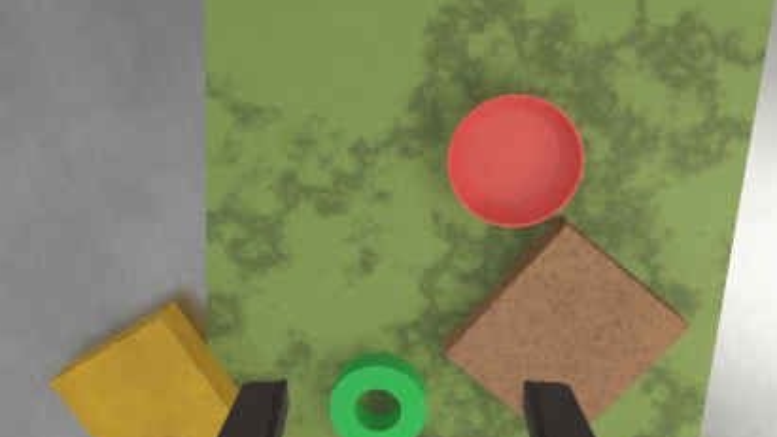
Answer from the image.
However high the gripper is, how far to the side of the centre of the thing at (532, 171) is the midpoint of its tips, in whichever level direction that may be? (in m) around 0.07 meters
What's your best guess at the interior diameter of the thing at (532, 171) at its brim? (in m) around 0.08 meters
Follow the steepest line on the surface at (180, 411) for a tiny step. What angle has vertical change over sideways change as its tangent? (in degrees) around 0°
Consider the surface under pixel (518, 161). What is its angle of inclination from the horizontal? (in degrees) around 0°
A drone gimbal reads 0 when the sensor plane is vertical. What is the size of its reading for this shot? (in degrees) around 72°
